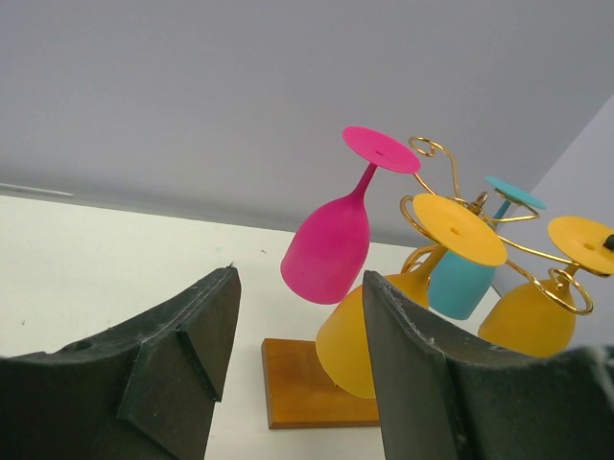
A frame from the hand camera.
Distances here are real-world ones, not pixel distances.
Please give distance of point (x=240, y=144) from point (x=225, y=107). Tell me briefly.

Somewhere around 3 inches.

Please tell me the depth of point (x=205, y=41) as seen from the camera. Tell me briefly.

Approximately 22 inches.

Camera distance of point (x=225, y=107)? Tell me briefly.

The camera is 24 inches from point (x=225, y=107).

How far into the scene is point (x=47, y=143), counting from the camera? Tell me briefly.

Approximately 23 inches.

